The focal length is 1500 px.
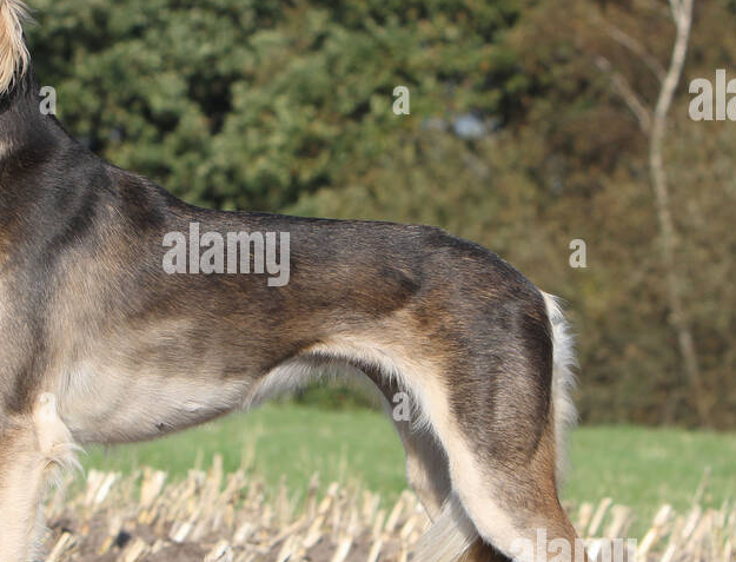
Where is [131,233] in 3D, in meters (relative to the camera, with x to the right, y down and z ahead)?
(-0.92, -0.18, 5.78)

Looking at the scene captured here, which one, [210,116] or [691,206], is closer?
[691,206]

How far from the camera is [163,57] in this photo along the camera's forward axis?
3789 cm

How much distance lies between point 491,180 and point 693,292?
6.17m

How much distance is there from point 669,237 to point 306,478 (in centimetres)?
2014

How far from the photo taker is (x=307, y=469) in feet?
53.3

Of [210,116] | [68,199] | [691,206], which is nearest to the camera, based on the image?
[68,199]

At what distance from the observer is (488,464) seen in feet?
18.7

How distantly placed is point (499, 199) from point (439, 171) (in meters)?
1.56

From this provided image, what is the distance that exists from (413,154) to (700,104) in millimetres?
6628

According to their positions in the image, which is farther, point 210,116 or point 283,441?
point 210,116

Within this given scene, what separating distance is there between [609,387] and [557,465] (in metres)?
28.7

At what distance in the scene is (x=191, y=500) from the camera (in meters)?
10.1

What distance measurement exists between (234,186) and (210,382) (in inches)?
1304

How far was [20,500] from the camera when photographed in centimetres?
529

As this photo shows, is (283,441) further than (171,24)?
No

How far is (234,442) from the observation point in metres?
19.9

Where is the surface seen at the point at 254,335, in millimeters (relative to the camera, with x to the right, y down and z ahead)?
(-432, 207, 5744)

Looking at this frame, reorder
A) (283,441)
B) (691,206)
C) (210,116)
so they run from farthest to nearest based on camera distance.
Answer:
(210,116)
(691,206)
(283,441)

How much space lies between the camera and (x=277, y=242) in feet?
19.1

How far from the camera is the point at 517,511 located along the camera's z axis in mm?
5718

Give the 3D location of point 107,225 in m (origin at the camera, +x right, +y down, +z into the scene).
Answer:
(-1.00, -0.21, 5.73)

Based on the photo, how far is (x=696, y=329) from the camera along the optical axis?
33.9 m
